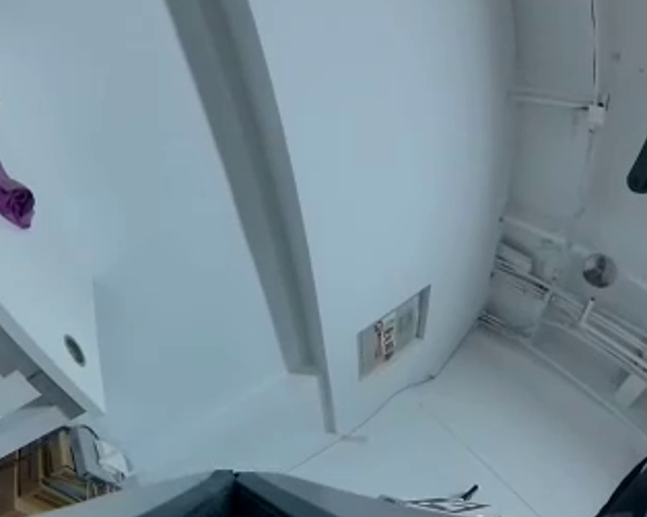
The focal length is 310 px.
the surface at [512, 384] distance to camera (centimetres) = 218.9
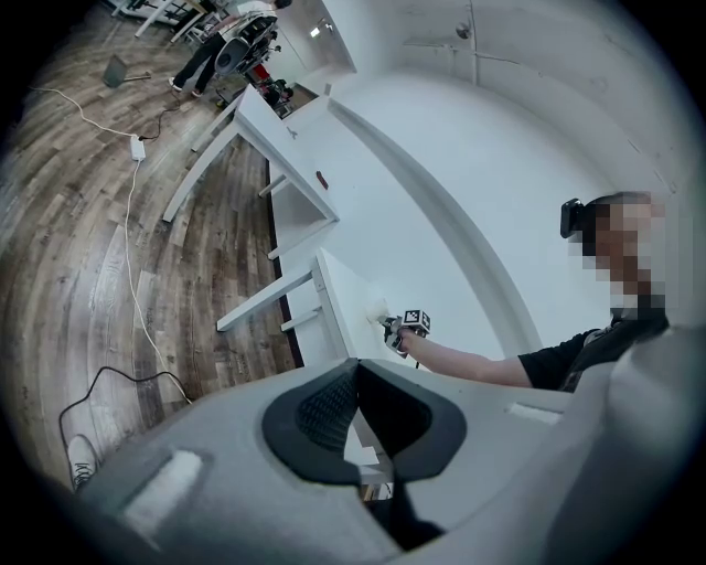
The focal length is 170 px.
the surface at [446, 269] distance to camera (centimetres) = 93.2
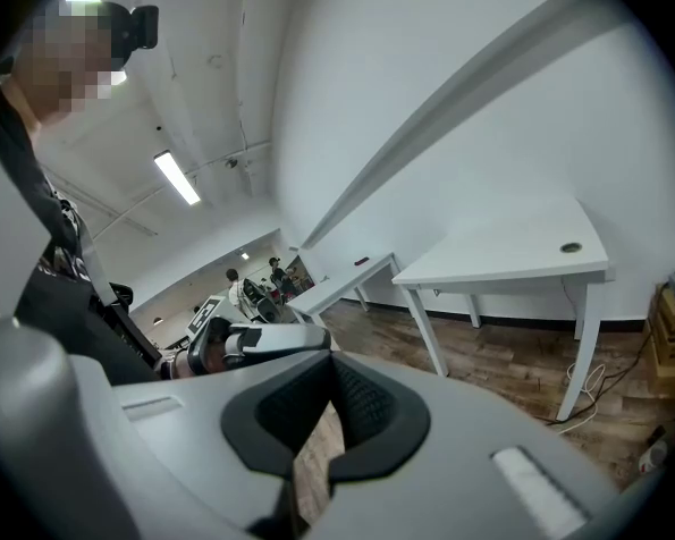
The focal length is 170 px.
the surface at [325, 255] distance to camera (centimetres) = 305.0
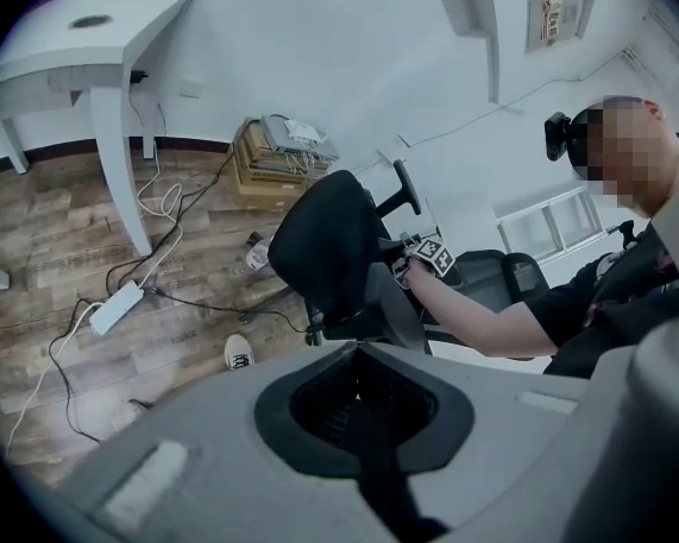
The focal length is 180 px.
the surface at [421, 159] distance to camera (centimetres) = 118.0
